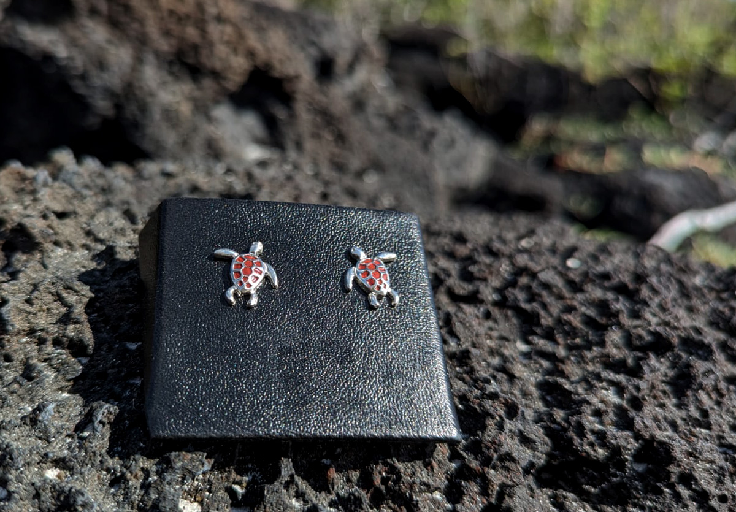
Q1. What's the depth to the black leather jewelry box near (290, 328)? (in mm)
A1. 175 millimeters

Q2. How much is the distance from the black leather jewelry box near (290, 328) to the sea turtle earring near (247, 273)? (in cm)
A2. 1.2 centimeters

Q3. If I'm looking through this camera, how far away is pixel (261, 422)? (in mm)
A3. 163 millimeters

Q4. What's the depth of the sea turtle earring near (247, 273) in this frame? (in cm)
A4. 17.5 centimeters

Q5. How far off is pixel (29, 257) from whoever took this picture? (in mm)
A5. 193 millimeters

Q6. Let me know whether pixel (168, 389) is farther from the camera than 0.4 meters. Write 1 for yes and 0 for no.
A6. 0

